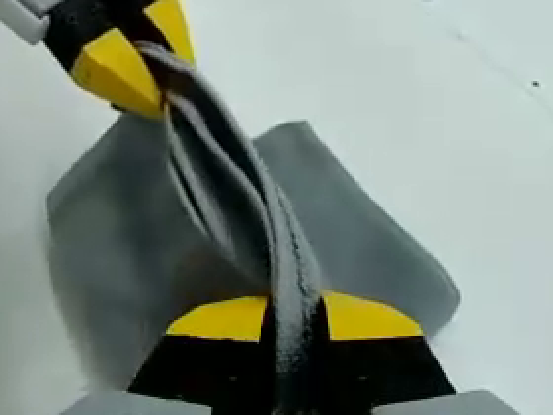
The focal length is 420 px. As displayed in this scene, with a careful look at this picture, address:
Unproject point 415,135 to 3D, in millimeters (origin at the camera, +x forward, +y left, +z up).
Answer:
(342, -120, 59)

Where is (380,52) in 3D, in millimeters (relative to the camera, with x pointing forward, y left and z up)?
(410, -111, 161)

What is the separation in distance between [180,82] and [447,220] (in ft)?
0.723

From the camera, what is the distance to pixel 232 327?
9.5cm

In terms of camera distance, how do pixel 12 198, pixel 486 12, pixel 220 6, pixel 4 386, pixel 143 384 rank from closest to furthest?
pixel 143 384
pixel 4 386
pixel 12 198
pixel 220 6
pixel 486 12

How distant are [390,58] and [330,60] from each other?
66 mm

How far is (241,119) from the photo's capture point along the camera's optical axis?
342 millimetres

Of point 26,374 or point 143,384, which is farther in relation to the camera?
point 26,374

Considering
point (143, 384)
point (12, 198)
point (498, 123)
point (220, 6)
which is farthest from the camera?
point (220, 6)

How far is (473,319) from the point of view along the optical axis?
0.250 metres

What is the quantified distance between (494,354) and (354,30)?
1.189 ft

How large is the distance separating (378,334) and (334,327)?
1.0 cm

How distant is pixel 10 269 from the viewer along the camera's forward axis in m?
0.247

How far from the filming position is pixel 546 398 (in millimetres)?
214

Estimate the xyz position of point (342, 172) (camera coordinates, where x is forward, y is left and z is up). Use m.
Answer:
(0.293, -0.047, 0.024)

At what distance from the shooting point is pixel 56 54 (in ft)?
0.505

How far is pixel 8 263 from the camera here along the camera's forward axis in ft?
0.818

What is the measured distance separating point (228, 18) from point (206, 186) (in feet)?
1.135

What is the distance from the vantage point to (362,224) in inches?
10.67

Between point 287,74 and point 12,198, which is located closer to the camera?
point 12,198

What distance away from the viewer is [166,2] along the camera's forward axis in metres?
0.181

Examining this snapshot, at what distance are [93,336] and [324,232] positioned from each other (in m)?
0.160
